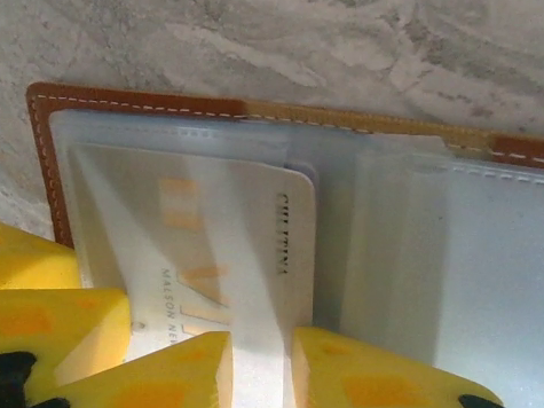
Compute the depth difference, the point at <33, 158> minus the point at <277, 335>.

0.023 m

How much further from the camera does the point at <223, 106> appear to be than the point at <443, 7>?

0.021 m

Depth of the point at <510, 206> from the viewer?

0.072 m

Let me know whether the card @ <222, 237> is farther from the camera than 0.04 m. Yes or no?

yes

